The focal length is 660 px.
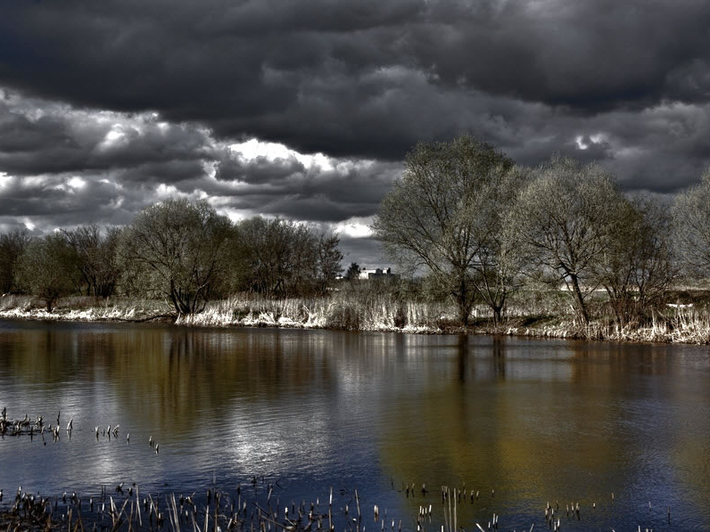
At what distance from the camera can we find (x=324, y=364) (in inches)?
1053

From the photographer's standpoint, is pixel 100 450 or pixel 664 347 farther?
pixel 664 347

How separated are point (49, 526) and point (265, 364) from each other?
19614mm

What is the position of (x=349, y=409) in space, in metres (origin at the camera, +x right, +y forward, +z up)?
(-0.15, 16.64, -3.65)

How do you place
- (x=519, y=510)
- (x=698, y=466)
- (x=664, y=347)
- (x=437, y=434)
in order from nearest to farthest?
(x=519, y=510) → (x=698, y=466) → (x=437, y=434) → (x=664, y=347)

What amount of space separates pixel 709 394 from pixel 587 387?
11.1ft

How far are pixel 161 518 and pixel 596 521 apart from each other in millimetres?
5560

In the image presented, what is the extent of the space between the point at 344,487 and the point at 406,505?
46.8 inches

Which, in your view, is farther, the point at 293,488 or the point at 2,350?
the point at 2,350

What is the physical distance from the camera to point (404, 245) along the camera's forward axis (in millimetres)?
49081

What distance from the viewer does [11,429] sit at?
12948 mm

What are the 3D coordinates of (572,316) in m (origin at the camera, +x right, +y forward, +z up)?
(14.52, 43.99, -3.40)

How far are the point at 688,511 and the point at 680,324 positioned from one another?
31.8 meters

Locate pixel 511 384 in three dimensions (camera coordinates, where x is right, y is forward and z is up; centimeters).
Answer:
(508, 2133, -385)

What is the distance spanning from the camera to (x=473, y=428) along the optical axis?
47.4 feet

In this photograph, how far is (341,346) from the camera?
36.1m

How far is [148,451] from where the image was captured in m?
11.7

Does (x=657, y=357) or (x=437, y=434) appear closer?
(x=437, y=434)

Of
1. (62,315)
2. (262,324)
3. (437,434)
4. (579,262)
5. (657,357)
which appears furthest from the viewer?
(62,315)

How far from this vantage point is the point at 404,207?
160 feet

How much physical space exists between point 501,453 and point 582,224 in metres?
31.6

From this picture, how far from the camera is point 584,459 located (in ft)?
38.7

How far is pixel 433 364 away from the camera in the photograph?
1084 inches
